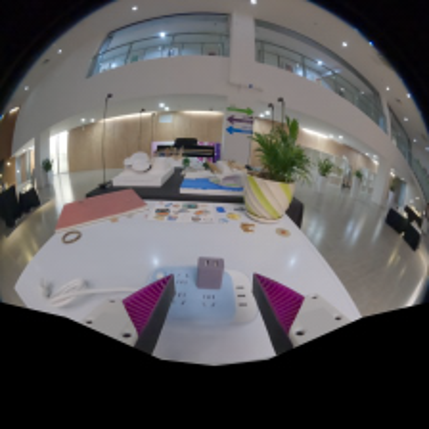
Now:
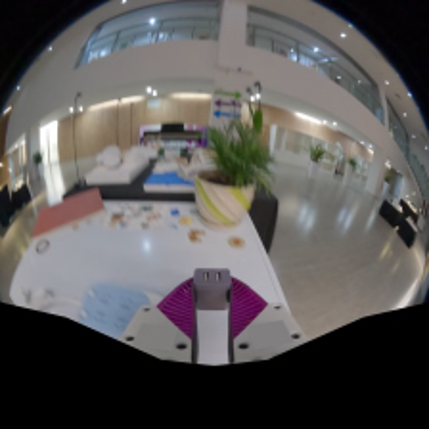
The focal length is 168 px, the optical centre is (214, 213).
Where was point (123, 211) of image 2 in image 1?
[168, 208]
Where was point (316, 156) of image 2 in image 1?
[324, 170]
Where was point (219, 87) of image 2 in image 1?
[232, 103]
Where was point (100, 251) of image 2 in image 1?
[153, 240]
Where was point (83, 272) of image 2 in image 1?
[136, 260]
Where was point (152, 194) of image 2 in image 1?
[189, 196]
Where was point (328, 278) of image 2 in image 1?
[343, 283]
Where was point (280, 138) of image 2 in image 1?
hidden
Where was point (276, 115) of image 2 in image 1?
hidden
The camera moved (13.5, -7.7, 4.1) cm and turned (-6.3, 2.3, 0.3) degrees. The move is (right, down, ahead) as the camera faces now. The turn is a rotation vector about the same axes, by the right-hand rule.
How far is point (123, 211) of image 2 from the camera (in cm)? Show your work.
Match in image 1: (168, 208)
Lens distortion: too large to triangulate
Depth by eye ~ 54.7 cm
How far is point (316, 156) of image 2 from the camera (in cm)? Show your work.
Match in image 1: (324, 170)
Lens distortion: too large to triangulate
Depth by eye ~ 409.5 cm
